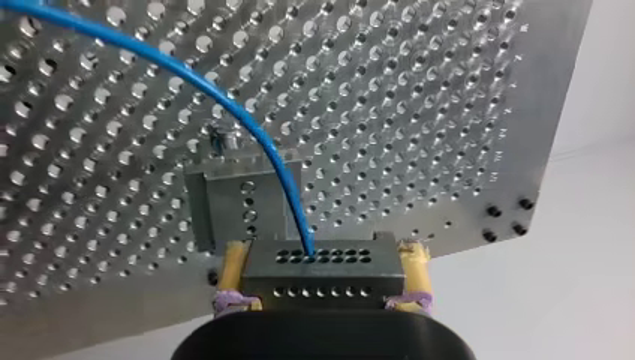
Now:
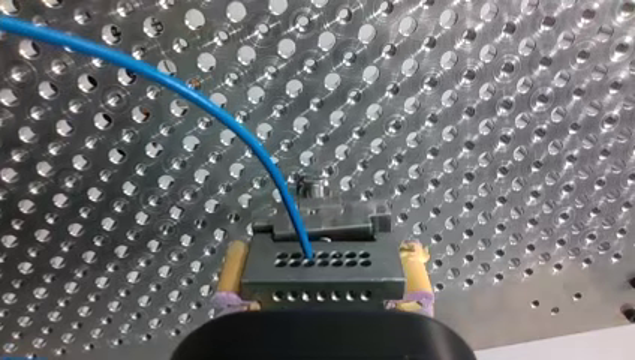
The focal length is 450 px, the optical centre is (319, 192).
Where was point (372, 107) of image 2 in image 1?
[278, 64]
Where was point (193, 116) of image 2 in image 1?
[104, 69]
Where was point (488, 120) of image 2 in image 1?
[377, 78]
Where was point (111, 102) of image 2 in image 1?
[15, 53]
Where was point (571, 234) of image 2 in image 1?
[443, 174]
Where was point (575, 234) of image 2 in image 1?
[446, 174]
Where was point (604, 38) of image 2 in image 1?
[468, 9]
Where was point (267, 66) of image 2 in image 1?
[177, 21]
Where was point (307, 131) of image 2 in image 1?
[218, 85]
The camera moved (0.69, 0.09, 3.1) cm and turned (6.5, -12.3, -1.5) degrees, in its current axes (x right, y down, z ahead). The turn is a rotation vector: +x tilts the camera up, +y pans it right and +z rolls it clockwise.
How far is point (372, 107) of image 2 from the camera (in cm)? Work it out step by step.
Same point in image 1: (278, 64)
Lens distortion: small
Without the rotation = (278, 64) rotated by (-6.5, 12.3, 1.5) degrees = (378, 118)
Shift in y = 118 - 107 = 11 px
Pixels from centre = 118 - 192 = -74 px
Depth = (focal length · move down - pixels from centre · move ahead) / shift = (450 · 0.09 - (-74) · 3.1) / 11 = (40.5 - (-229.4)) / 11 = 269.9 / 11 = 24.5 cm
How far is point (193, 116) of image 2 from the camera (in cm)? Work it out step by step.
Same point in image 1: (104, 69)
Lens distortion: small
Without the rotation = (104, 69) rotated by (-6.5, 12.3, 1.5) degrees = (219, 126)
Shift in x = 219 - 193 = 26 px
Pixels from centre = 219 - 319 = -100 px
Depth = (focal length · move right - pixels from centre · move ahead) / shift = (450 · 0.69 - (-100) · 3.1) / 26 = (310.5 - (-310)) / 26 = 620.5 / 26 = 23.9 cm
